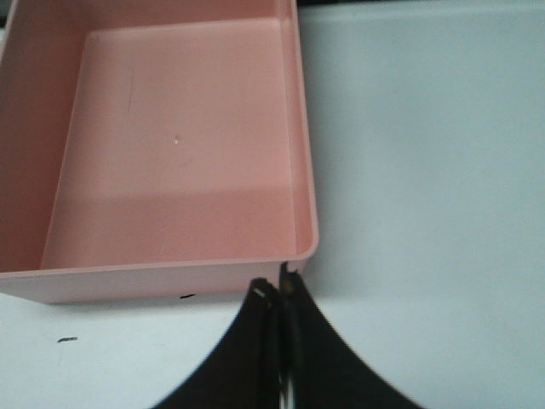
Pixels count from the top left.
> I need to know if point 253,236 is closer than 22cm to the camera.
no
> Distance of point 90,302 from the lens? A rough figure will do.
roughly 35cm
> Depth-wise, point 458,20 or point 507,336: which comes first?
point 507,336
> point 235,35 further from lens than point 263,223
yes
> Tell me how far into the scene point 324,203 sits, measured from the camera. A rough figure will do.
roughly 38cm
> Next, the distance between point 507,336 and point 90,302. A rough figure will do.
roughly 33cm
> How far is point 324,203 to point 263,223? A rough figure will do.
roughly 6cm
